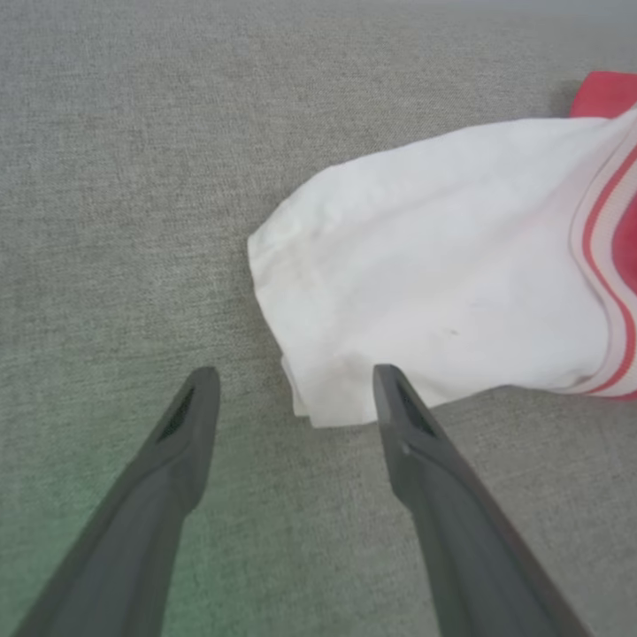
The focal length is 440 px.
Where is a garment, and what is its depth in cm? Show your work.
Position in the image: (613, 250)
Opposite edges: (556, 119), (570, 392)
Size in the image = √((570 − 556)² + (392 − 119)²) = 273 px
Physical size ≈ 8.6 cm
Distance = focal length × physical size / size in the image = 440 × 8.6 / 273 = 13.9 cm
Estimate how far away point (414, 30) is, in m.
0.22
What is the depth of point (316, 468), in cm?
12.2
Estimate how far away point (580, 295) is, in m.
0.13
